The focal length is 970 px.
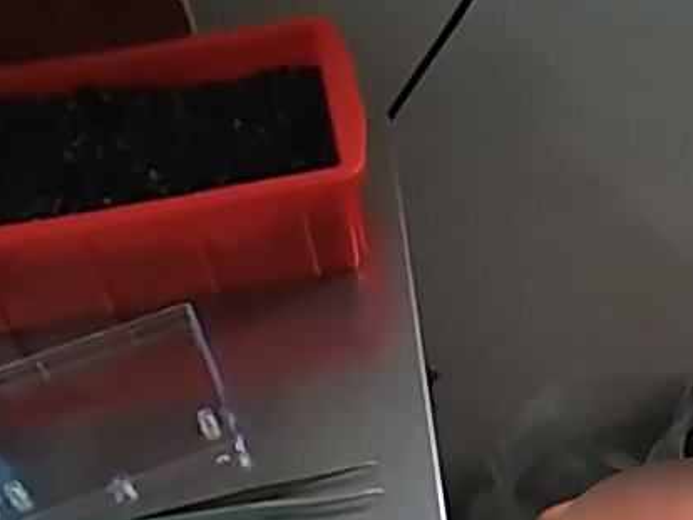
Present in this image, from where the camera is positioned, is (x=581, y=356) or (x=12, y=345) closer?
(x=12, y=345)

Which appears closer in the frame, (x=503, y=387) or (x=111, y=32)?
(x=111, y=32)

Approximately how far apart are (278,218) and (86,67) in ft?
0.47

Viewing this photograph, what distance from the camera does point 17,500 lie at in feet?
1.26

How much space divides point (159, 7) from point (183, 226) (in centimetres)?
13.1

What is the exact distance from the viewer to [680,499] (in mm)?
245

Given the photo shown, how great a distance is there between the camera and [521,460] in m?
0.83

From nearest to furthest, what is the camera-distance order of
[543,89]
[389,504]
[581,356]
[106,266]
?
[389,504]
[106,266]
[543,89]
[581,356]

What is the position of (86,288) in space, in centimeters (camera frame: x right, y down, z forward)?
(-11.3, 1.3, 44.1)

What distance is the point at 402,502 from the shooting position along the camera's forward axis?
358mm

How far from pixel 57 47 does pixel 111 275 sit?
0.14 m

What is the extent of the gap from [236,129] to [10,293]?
129 mm

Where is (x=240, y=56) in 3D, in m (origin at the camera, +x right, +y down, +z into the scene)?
(-0.052, -0.101, 0.506)

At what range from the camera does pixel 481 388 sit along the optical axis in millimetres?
909

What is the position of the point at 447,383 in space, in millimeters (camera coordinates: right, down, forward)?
(96, 117, 911)

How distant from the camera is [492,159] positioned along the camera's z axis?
2.454 feet

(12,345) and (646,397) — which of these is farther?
(646,397)

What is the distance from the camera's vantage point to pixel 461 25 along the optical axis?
0.65 meters

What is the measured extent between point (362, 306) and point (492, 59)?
27.1cm

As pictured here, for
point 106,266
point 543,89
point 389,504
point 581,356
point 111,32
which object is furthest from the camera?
point 581,356

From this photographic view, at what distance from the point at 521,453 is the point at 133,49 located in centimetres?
49.4

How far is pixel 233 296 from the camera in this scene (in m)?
0.46

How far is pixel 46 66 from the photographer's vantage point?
498 millimetres
